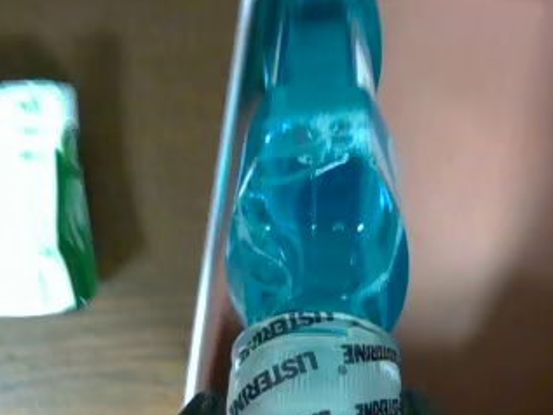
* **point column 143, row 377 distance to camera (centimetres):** 25.4
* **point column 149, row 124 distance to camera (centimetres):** 24.0
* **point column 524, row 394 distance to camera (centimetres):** 24.9
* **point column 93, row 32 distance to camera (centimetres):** 23.6
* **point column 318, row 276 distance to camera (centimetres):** 9.1
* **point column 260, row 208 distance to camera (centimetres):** 10.0
